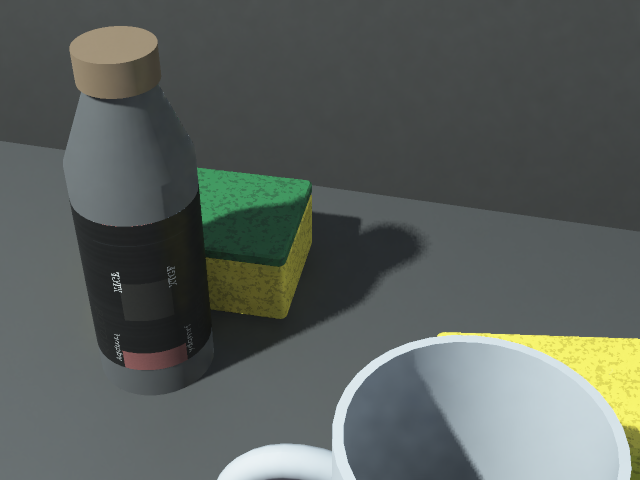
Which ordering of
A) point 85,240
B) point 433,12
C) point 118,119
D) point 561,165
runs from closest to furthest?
point 118,119, point 85,240, point 433,12, point 561,165

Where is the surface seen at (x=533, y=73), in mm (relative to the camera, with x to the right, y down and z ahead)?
(163, -127, 710)

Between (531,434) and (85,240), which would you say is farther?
(85,240)

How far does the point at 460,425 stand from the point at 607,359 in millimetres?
99

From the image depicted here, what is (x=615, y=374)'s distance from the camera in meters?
0.361

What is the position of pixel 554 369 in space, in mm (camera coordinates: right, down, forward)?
(68, 37, 268)

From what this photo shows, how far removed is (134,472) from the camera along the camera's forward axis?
1.180ft

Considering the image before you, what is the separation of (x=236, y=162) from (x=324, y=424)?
47.8 cm

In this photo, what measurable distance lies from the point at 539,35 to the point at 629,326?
327 mm

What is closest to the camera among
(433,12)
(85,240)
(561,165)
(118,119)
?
(118,119)

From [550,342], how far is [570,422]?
107 mm

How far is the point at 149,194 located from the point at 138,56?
49 mm

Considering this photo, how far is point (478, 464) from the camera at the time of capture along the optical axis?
307mm

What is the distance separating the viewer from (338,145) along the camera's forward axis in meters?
0.791

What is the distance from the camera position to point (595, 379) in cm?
35.9

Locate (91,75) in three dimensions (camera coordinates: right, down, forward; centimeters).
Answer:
(-7.7, -5.5, 31.3)

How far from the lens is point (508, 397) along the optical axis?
28.5cm

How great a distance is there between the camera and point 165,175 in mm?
333

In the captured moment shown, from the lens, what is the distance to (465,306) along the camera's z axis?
1.433 feet

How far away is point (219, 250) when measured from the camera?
41.0cm

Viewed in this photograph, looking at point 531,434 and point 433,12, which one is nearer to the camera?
point 531,434

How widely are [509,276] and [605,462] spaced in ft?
0.672

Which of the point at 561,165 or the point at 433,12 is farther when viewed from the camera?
the point at 561,165
